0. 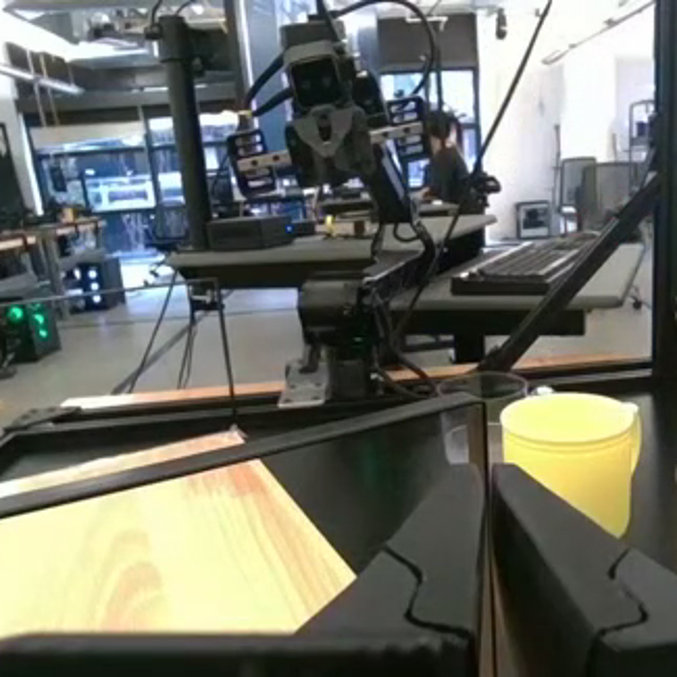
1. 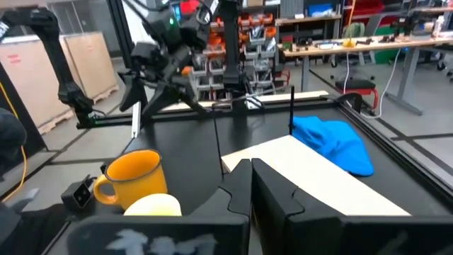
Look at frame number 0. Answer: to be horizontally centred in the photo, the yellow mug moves left.
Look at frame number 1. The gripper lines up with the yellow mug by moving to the left.
